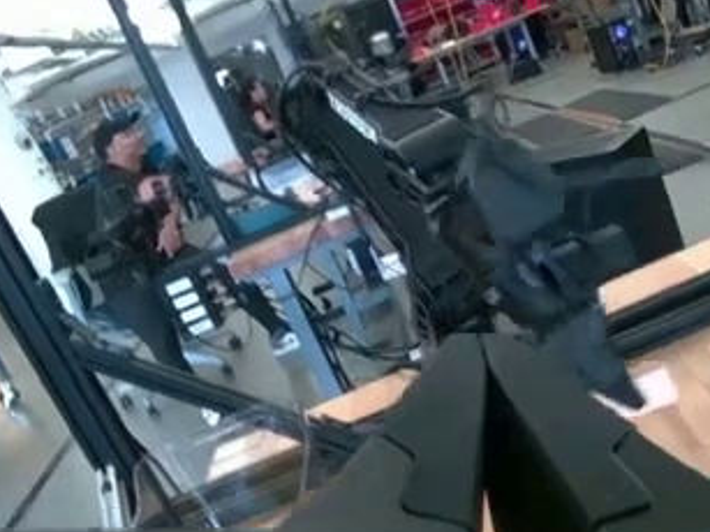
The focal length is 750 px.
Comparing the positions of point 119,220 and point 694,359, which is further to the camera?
point 119,220

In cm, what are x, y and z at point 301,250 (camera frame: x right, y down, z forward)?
(-13.5, -4.2, 200.5)

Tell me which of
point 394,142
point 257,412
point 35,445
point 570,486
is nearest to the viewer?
point 570,486

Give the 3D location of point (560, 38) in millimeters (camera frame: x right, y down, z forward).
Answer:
(1528, -1685, 5336)

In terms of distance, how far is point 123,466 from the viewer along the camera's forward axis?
73.8 cm

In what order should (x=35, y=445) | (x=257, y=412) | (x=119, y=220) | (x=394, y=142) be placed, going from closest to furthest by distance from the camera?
(x=394, y=142)
(x=257, y=412)
(x=119, y=220)
(x=35, y=445)

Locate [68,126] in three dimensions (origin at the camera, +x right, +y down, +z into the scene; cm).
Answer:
(-173.3, -85.8, 466.3)

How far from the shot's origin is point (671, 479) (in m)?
0.062

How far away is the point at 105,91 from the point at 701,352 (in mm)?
4563

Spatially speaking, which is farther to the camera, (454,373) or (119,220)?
(119,220)

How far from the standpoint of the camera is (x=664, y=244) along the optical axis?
8.234ft

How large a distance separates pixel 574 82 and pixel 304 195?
3759 mm

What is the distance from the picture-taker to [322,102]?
72.5cm

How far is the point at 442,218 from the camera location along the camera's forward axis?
0.583m

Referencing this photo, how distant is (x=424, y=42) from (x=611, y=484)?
17.555 feet

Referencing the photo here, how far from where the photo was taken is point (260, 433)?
77.9 centimetres

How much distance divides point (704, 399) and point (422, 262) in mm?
268

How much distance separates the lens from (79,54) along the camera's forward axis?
15.080 feet

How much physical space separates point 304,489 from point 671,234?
2.161 meters

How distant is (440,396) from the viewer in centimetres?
8.1

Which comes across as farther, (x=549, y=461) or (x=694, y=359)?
(x=694, y=359)

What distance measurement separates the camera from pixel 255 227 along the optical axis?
6.994 feet

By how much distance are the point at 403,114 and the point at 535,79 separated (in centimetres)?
514.5
